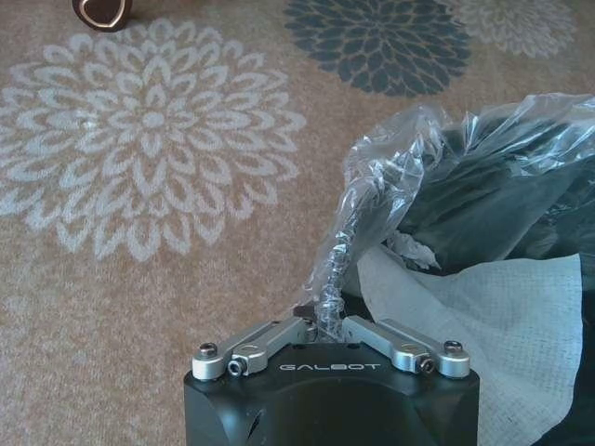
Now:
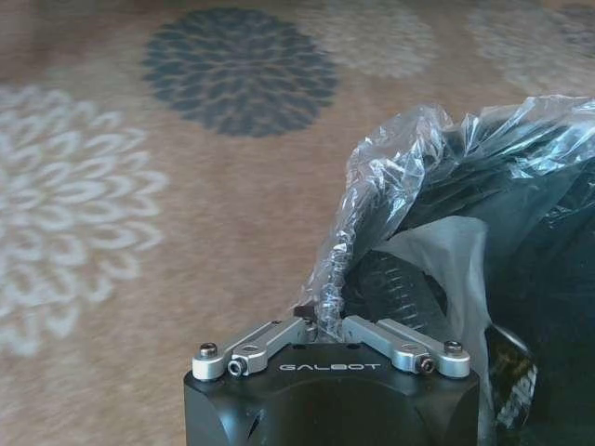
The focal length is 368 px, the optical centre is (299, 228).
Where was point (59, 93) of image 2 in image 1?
[212, 30]
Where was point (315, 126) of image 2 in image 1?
[446, 94]
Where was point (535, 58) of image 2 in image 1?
out of view
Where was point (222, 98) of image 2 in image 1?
[357, 55]
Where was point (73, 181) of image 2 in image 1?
[223, 110]
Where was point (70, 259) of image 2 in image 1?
[218, 178]
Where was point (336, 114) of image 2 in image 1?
[466, 85]
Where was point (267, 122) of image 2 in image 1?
[399, 82]
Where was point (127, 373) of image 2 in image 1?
[264, 287]
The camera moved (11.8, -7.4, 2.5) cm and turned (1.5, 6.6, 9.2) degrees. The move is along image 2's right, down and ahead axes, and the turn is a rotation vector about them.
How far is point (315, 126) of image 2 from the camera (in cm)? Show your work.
Same point in image 1: (446, 94)
Lens distortion: small
Without the rotation = (446, 94) rotated by (-1.5, -6.6, -9.2) degrees = (377, 92)
Disparity in x = 377 - 315 = 62 px
Pixels from centre = 377 - 299 = 78 px
Depth = (focal length · move right - pixels from centre · move ahead) / disparity = (368 · 11.8 - 78 · 2.5) / 62 = (4342.4 - 195) / 62 = 4147.4 / 62 = 66.9 cm
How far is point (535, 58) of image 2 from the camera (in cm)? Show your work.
Same point in image 1: out of view, so can't triangulate
Depth by eye ≈ 92.3 cm
